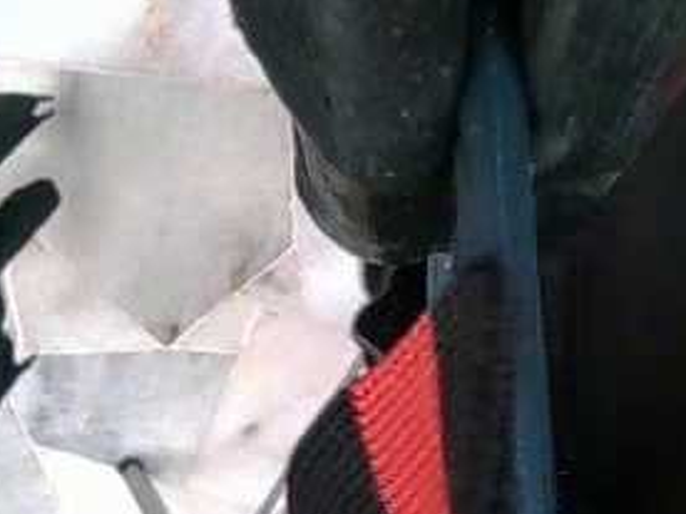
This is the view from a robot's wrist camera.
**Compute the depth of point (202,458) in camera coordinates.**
119.1 cm

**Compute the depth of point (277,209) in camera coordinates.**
99.2 cm

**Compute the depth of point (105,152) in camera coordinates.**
98.0 cm

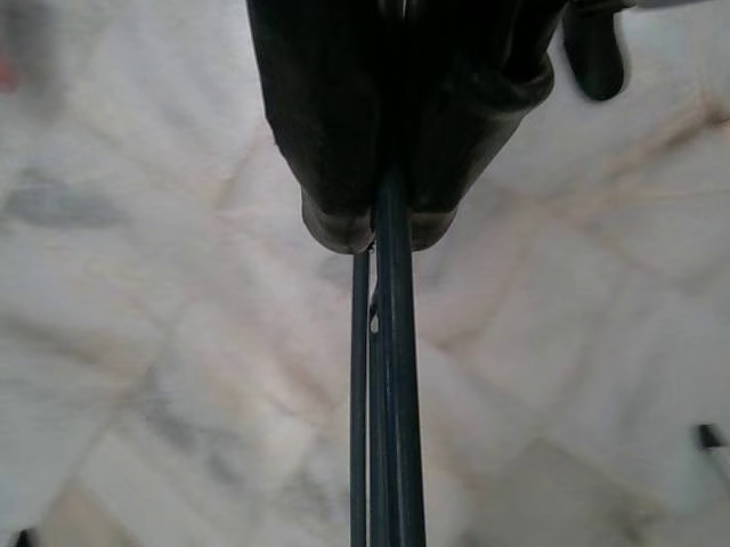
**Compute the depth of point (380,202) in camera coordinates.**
7.0 cm

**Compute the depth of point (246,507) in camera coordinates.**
72.7 cm

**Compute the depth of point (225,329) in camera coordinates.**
69.0 cm

